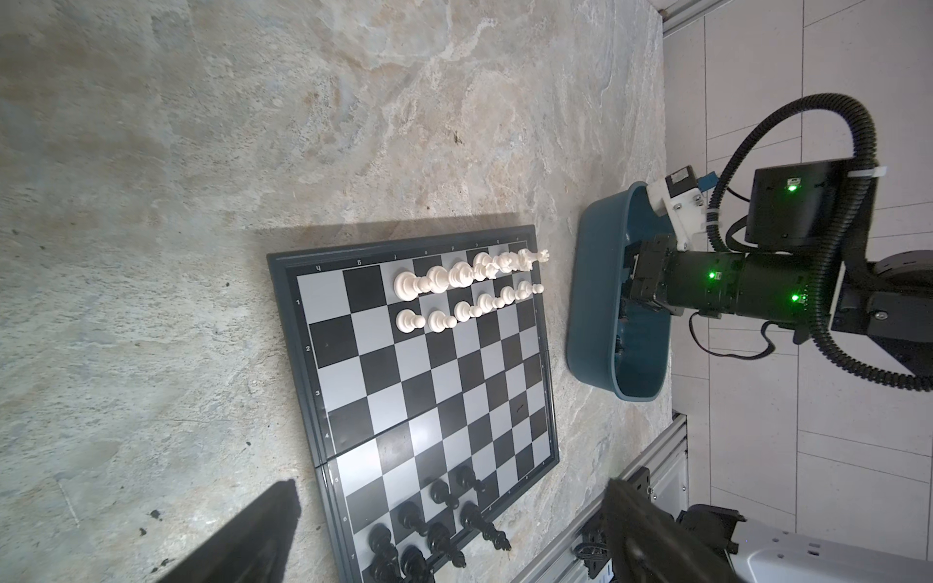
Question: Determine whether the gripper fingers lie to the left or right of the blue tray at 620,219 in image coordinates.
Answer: left

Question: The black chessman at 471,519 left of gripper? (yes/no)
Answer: no

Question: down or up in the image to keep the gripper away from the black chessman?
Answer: up

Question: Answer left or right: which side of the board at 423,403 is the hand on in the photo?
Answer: right

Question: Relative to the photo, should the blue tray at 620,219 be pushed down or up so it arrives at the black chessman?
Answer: down

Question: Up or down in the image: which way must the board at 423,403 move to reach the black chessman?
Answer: down

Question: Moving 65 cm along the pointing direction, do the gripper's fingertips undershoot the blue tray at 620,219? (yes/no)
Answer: no

